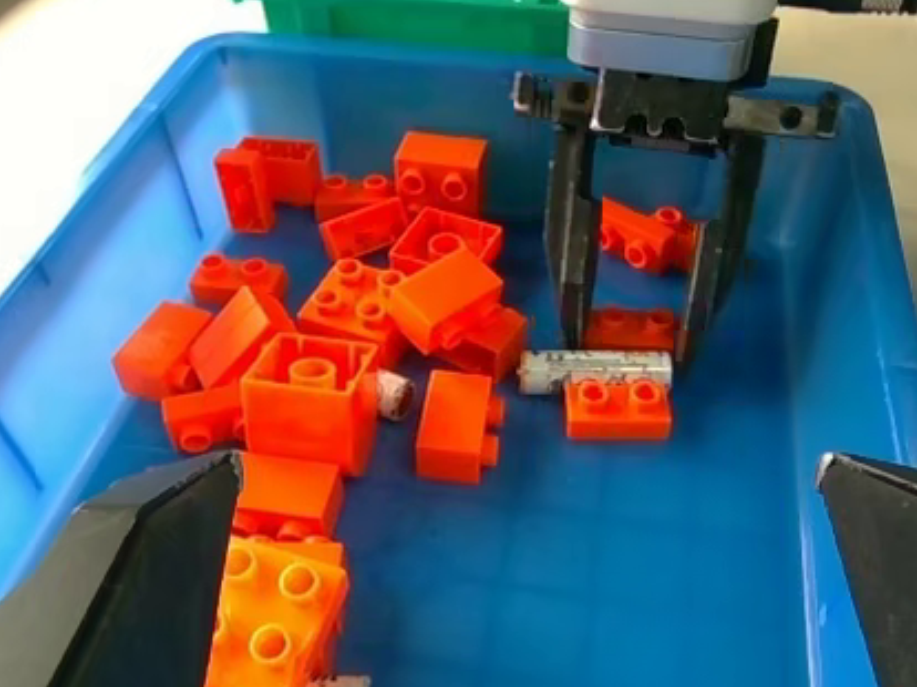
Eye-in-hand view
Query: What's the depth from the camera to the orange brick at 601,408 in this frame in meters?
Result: 0.248 meters
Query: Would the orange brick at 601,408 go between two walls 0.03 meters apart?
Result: Yes
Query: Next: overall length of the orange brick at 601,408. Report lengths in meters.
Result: 0.030 meters
